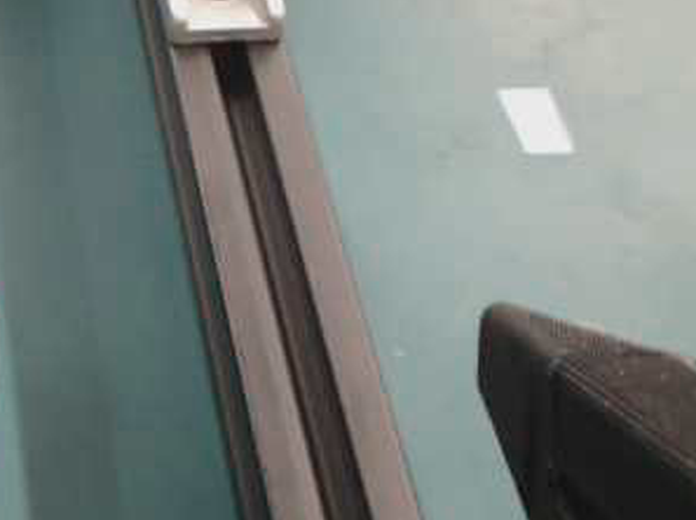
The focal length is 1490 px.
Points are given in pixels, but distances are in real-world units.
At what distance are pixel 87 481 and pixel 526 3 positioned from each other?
0.152m

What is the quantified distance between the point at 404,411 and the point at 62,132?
0.269ft

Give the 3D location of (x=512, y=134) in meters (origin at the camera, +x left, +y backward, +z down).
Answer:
(-0.032, -0.294, -0.024)

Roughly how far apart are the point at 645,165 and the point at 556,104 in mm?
22

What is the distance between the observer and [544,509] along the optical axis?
14.6 centimetres

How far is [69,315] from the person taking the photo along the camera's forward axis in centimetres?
24.4

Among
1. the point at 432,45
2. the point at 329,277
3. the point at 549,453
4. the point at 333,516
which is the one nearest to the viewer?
the point at 549,453

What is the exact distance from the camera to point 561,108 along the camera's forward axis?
0.989ft

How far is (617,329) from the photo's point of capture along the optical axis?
0.266 metres

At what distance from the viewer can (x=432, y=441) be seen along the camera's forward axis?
0.242m

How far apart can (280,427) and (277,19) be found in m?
0.075

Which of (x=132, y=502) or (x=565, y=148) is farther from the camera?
(x=565, y=148)

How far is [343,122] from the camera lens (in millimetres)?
287

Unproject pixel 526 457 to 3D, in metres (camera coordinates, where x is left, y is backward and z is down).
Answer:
(-0.018, -0.151, 0.020)

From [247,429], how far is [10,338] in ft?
0.186

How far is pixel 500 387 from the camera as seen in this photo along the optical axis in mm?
159

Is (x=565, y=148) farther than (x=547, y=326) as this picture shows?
Yes

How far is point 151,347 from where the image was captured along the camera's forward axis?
24.3 centimetres

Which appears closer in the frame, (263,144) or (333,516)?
(333,516)

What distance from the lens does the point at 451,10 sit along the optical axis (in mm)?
315

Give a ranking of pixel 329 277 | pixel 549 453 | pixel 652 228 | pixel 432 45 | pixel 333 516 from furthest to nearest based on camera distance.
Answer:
pixel 432 45, pixel 652 228, pixel 329 277, pixel 333 516, pixel 549 453

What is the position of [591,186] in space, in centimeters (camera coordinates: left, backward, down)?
(-4.6, -28.8, -1.4)

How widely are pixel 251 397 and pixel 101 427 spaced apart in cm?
4.2
